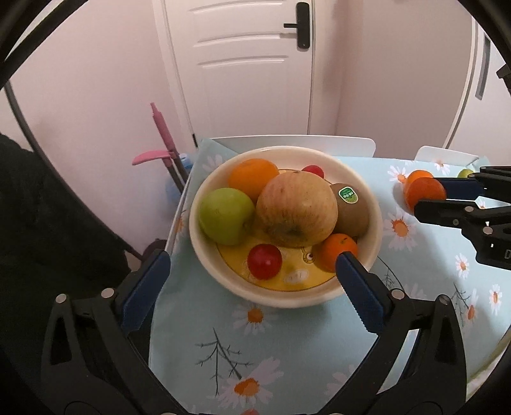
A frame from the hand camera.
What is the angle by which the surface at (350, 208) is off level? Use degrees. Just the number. 17
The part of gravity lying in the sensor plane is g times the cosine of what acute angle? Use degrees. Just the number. 53
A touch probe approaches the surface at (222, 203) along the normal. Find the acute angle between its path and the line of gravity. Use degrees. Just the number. 8
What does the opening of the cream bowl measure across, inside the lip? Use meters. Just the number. 0.188
